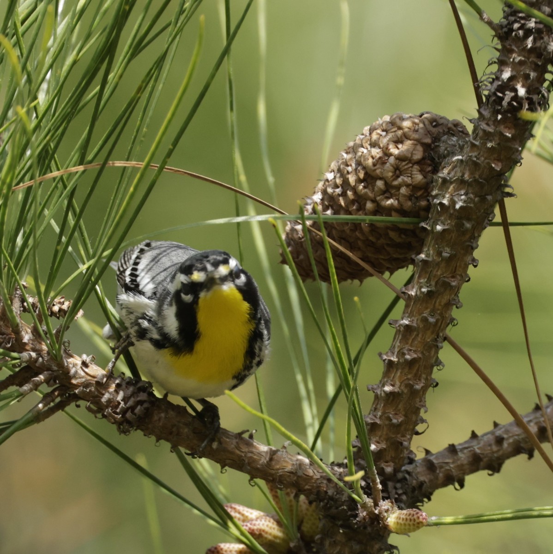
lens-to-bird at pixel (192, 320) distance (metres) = 0.310
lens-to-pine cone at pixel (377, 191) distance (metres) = 0.276
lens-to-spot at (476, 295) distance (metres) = 0.378
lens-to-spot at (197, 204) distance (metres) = 0.413
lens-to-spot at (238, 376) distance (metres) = 0.314
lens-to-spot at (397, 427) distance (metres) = 0.266
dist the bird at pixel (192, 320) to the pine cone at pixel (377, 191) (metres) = 0.076
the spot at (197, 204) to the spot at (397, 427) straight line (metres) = 0.177
